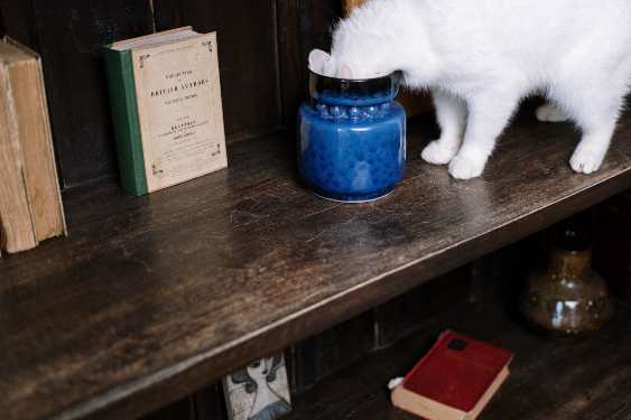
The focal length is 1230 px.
Of the white cat at (518, 39) and point (213, 277), which one is farther from the camera? Tell me briefly. The farther one is the white cat at (518, 39).
depth check: point (10, 316) beyond the green hardcover book at (165, 108)? Nope.
How far apart are the blue ceramic jar at (352, 138) and the green hardcover book at (165, 108) in real space, point to point in metres? Tell me briefly. I get 0.20 m.
camera distance: point (419, 7) less than point (410, 338)? Yep.
What's the as-the-crow-flies distance from point (10, 316) to the white cat at (518, 39) in metres? Tell me briefly. It's about 0.62 m.
Please determine how far apart point (410, 338) and point (419, 7) are. Measure in metres. Tell me briefly. I get 0.62 m.
